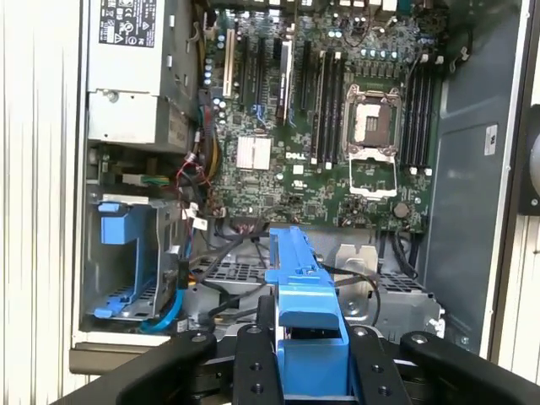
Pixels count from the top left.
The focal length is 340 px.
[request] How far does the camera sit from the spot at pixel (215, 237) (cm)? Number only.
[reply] 48.5
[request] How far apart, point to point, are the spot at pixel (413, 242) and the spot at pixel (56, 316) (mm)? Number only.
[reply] 550
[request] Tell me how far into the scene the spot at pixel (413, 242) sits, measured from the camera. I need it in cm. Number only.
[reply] 49.5
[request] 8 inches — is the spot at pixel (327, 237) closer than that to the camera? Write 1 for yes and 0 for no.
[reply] 0
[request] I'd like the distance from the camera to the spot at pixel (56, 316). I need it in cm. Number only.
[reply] 50.3
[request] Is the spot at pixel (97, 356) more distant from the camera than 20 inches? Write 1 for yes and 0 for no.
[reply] 0
